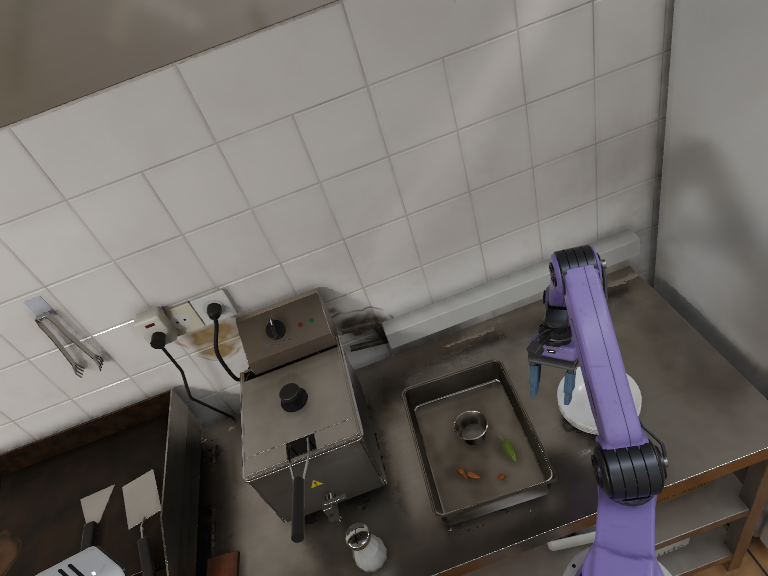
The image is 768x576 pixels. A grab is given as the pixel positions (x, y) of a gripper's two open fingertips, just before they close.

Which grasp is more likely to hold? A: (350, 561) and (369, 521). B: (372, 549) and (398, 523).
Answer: A

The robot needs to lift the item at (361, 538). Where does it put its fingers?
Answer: [[347, 553], [375, 529]]

